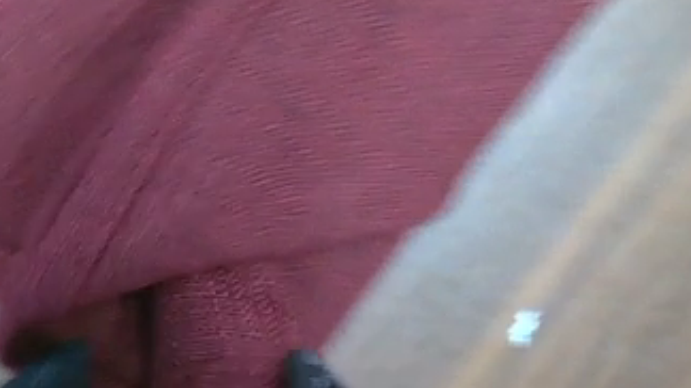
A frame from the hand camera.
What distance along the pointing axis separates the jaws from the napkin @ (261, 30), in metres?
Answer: 0.043 m
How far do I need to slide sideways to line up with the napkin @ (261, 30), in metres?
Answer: 0.014 m right
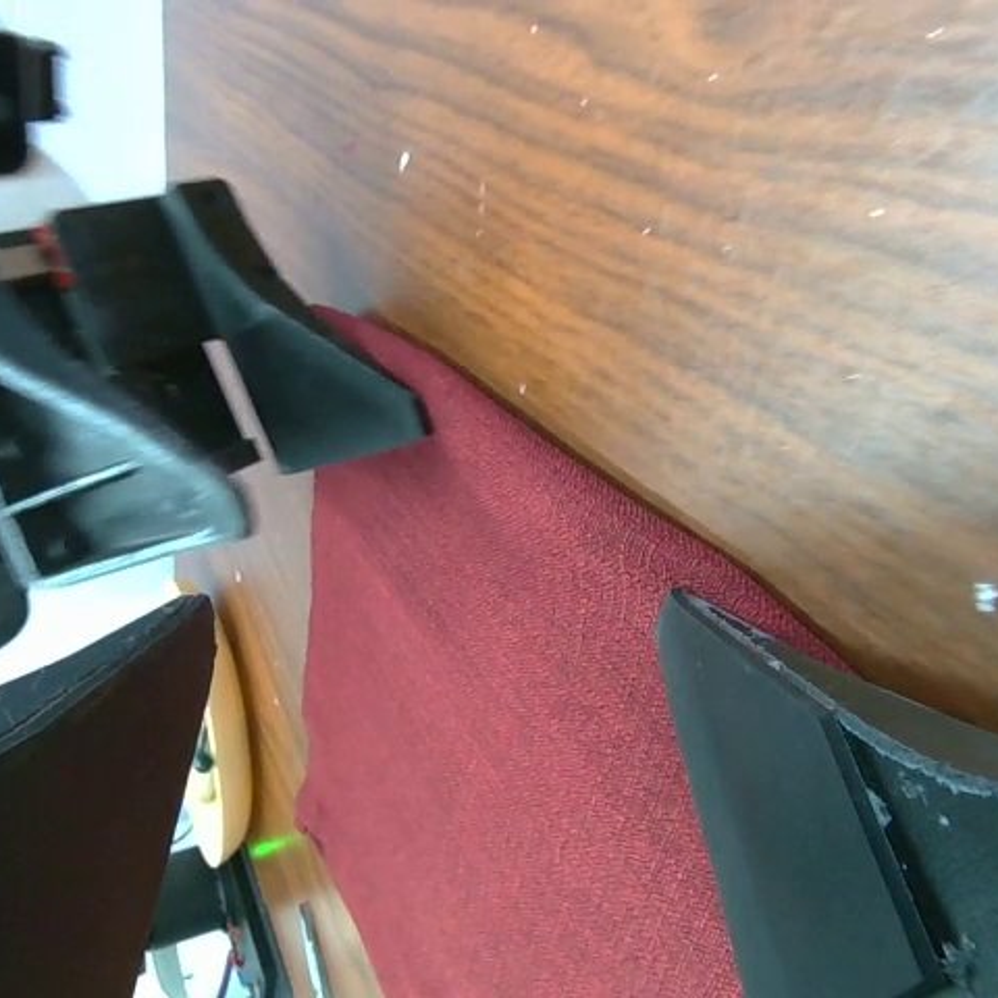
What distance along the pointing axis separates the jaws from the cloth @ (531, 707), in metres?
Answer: 0.010 m
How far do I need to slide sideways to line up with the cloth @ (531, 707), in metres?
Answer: 0.023 m right
